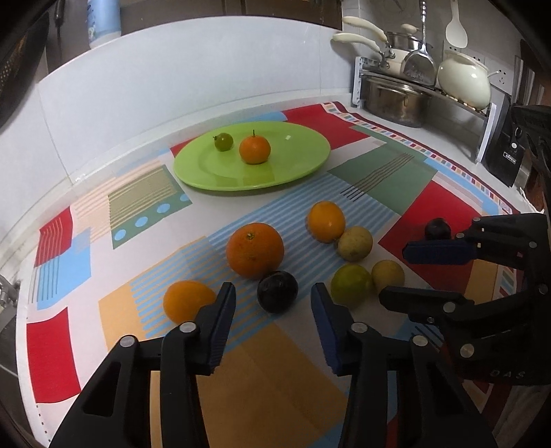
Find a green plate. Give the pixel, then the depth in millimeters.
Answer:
[296, 155], 269 millimeters

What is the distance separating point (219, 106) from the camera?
0.332 m

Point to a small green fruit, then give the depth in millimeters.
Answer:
(223, 141), 284 millimeters

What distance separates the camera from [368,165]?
26.3 centimetres

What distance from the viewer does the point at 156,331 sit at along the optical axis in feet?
0.406

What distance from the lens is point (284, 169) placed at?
245 mm

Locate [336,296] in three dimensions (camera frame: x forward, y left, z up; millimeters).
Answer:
(127, -41, -40)

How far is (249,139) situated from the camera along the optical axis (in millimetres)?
244

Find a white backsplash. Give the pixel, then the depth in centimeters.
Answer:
[193, 72], 26.0 centimeters

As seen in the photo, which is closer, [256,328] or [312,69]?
[256,328]

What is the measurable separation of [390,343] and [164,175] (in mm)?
312

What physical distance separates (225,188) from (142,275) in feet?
0.378

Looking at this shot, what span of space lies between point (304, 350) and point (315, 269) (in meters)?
0.062

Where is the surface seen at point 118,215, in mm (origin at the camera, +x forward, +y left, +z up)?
(216, 196, 23)

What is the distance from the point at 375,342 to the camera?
0.063m

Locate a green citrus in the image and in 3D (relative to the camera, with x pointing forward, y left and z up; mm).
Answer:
[351, 286], at (123, -49, -33)

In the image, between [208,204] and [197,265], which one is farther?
[208,204]

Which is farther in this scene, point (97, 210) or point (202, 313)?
point (97, 210)

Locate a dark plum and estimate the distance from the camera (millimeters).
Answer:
(277, 291), 124 millimeters

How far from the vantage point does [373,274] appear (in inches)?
5.27

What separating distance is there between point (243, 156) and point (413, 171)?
249 millimetres

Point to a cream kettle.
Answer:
(465, 83)

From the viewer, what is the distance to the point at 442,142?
37.1cm
